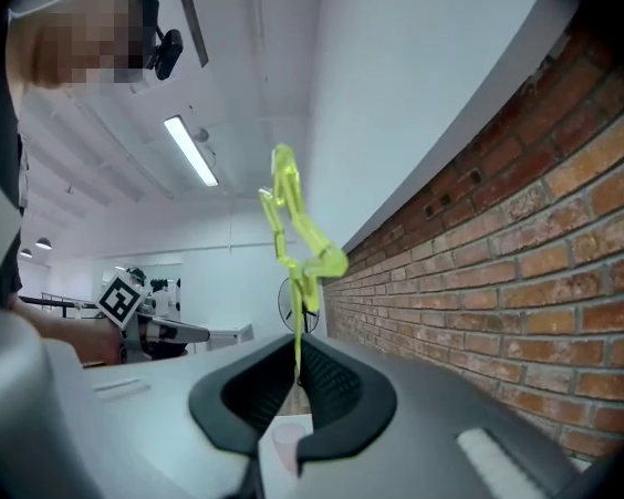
**Question:** Is the spot at (x=245, y=193) more than 1 meter from where the picture was taken?
A) Yes
B) No
**Answer:** A)

**Question:** How far is the spot at (x=324, y=287) from the spot at (x=354, y=138)?
A) 2.07 meters
B) 1.15 meters
**Answer:** A)

**Question:** What's the depth to the spot at (x=316, y=156)?
A) 1.51 meters
B) 3.08 meters
C) 6.28 meters
D) 0.74 meters
**Answer:** A)

**Question:** Say whether the spot at (x=255, y=294) is located less than 1.2 meters from the camera that shot this.
A) No
B) Yes
**Answer:** A)

**Question:** Going by depth from the camera, is the spot at (x=354, y=138) the nearer one relative to the spot at (x=178, y=204)?
A) No
B) Yes
**Answer:** B)

**Question:** Estimate, in the real 3D scene, the distance from the spot at (x=255, y=294) to the spot at (x=178, y=204).
A) 1.55 meters
B) 2.66 meters
**Answer:** B)

**Question:** Which of the spot at (x=324, y=287) and the spot at (x=252, y=189) is at the front, depth-wise?
A) the spot at (x=252, y=189)
B) the spot at (x=324, y=287)
**Answer:** B)

**Question:** What's the 3D distance the spot at (x=316, y=156) to the spot at (x=245, y=193)?
A) 0.95 meters
B) 2.05 meters
**Answer:** B)

